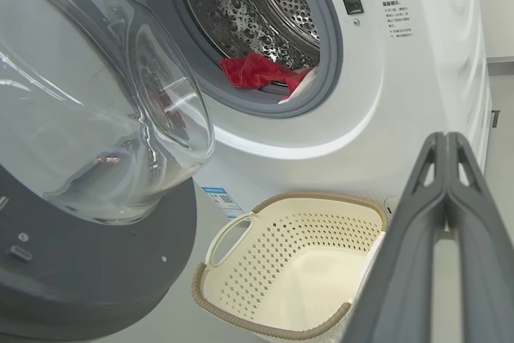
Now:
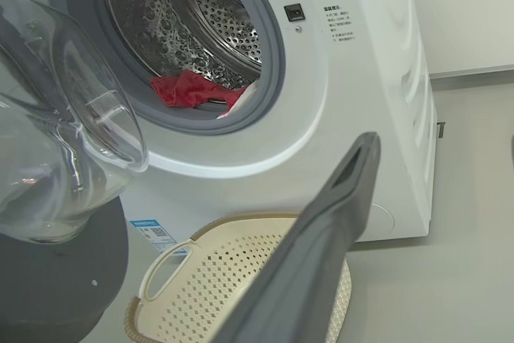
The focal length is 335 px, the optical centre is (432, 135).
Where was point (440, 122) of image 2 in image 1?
[494, 109]
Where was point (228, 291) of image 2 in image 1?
[284, 260]
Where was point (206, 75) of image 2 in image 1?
[272, 51]
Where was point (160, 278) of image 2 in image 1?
[224, 245]
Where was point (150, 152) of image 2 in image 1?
[217, 130]
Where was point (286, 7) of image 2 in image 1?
[345, 0]
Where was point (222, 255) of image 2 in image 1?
[280, 227]
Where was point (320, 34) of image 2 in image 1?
[377, 28]
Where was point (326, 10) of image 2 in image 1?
[385, 5]
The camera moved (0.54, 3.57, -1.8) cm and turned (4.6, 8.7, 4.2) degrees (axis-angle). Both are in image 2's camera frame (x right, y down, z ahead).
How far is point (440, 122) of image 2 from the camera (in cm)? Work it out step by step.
In image 1: (494, 109)
Lens distortion: small
Without the rotation = (494, 109) rotated by (-4.6, -8.7, -4.2) degrees = (441, 134)
Shift in y = 134 - 122 = 12 px
Pixels from centre = 134 - 135 = -1 px
Depth = (focal length · move down - pixels from centre · move ahead) / shift = (335 · 3.57 - (-1) · (-1.8)) / 12 = (1195.95 - 1.8) / 12 = 1194.15 / 12 = 99.5 cm
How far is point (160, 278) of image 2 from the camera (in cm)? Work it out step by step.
In image 1: (224, 245)
Lens distortion: too large to triangulate
Depth by eye ≈ 49.8 cm
